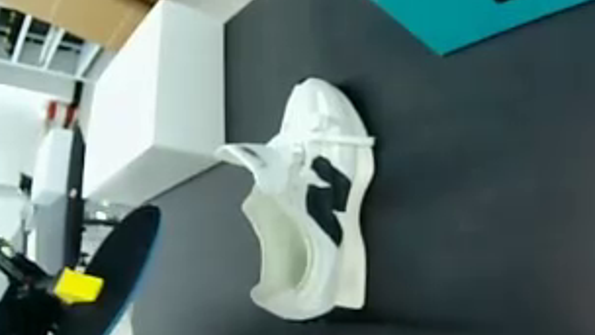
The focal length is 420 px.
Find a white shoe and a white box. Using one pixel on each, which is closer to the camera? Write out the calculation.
White shoe: at (316, 169), depth ≈ 44.5 cm
White box: at (159, 100), depth ≈ 63.9 cm
Depths: 44.5 < 63.9
Answer: white shoe
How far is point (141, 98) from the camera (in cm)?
68.0
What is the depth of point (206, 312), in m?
0.70
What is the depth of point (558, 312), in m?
0.28
